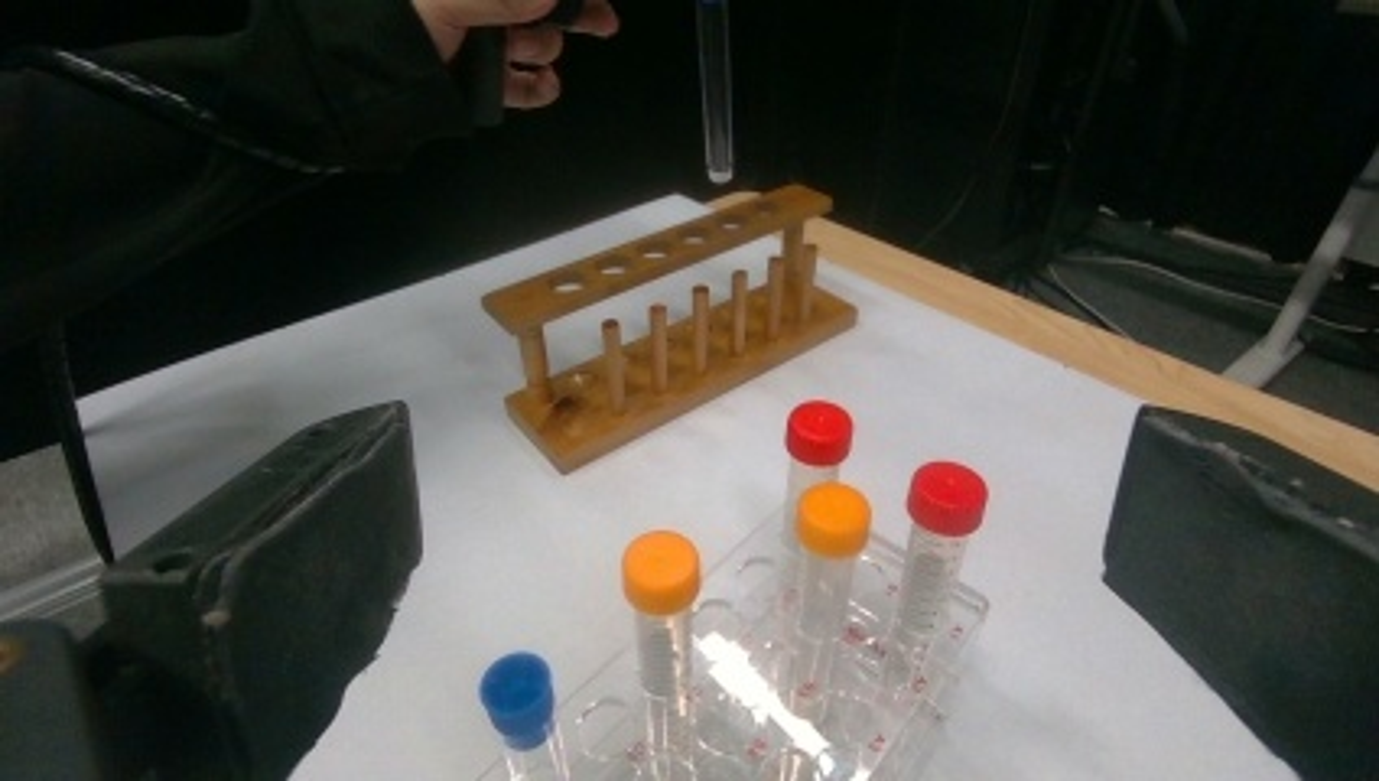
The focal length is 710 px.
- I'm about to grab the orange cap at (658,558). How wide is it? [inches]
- 0.8 in
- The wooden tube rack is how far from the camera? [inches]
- 16.2 in
